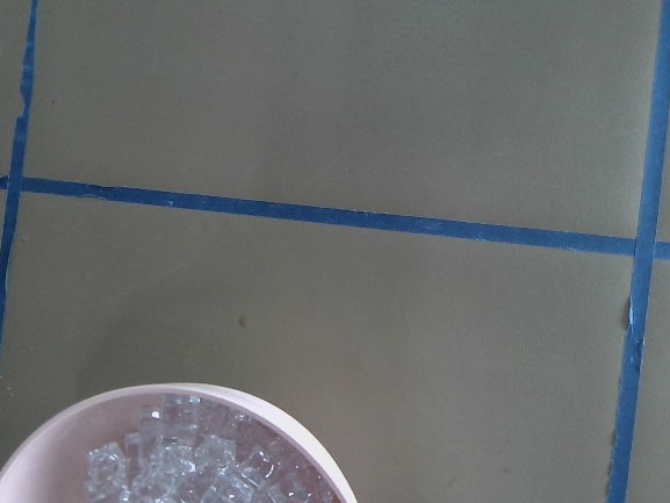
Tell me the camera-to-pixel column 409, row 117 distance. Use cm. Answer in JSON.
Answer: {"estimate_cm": 33.1}
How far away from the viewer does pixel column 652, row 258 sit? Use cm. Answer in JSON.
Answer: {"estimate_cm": 31.4}
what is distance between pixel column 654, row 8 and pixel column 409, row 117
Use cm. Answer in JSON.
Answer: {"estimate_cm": 15.5}
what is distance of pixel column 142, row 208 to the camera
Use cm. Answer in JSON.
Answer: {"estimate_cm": 35.2}
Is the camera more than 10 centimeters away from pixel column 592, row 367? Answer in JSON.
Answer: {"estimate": true}
